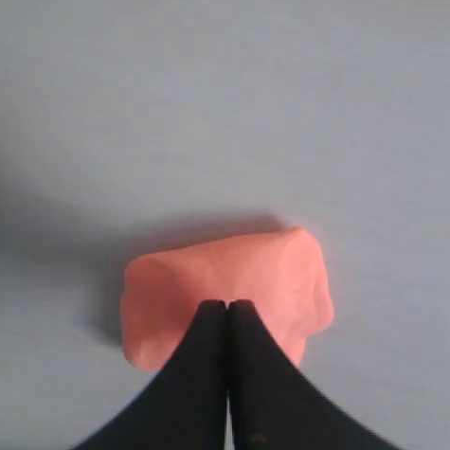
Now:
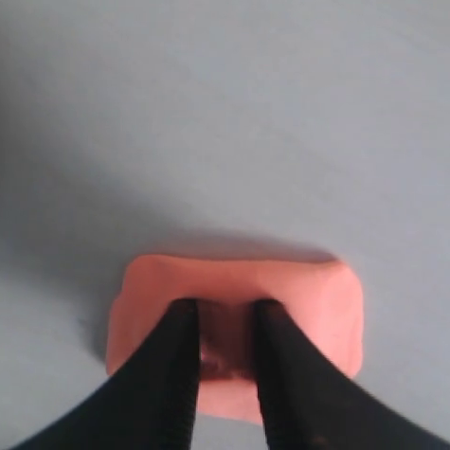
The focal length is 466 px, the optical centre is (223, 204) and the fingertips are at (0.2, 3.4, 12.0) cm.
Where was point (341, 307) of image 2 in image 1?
[301, 267]
